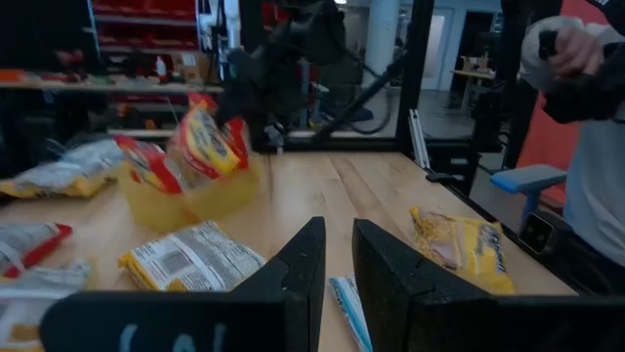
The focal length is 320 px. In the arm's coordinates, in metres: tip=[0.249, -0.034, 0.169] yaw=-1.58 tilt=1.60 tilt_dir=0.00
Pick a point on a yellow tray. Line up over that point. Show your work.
Yellow tray: at (190, 199)
Spot straight below the gripper: below the image
Offset right in the image: about -0.169 m
Offset up in the image: about 0.283 m
Image right, in the arm's axes = (cos(yaw), sin(yaw)) = (cos(-1.58), sin(-1.58)) = (-0.009, -1.000)
Image up, in the arm's axes = (-sin(yaw), cos(yaw)) = (1.000, -0.009)
Move = offset right * image right + offset up * image up = -0.169 * (-0.009, -1.000) + 0.283 * (1.000, -0.009) = (0.285, 0.166) m
New position = tip + move = (0.249, -0.034) + (0.285, 0.166) = (0.534, 0.132) m
Distance to move = sqrt(0.285^2 + 0.166^2) = 0.330 m
Lined up before the move (within 0.02 m)? 0.330 >= 0.02, so no
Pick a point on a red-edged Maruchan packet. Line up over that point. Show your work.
Red-edged Maruchan packet: at (204, 137)
Spot straight below the gripper: below the image
Offset right in the image: about -0.161 m
Offset up in the image: about 0.328 m
Image right, in the arm's axes = (cos(yaw), sin(yaw)) = (cos(-1.58), sin(-1.58)) = (-0.009, -1.000)
Image up, in the arm's axes = (-sin(yaw), cos(yaw)) = (1.000, -0.009)
Move = offset right * image right + offset up * image up = -0.161 * (-0.009, -1.000) + 0.328 * (1.000, -0.009) = (0.329, 0.158) m
New position = tip + move = (0.249, -0.034) + (0.329, 0.158) = (0.578, 0.124) m
Distance to move = sqrt(0.329^2 + 0.158^2) = 0.365 m
Lined up before the move (within 0.02 m)? 0.365 >= 0.02, so no
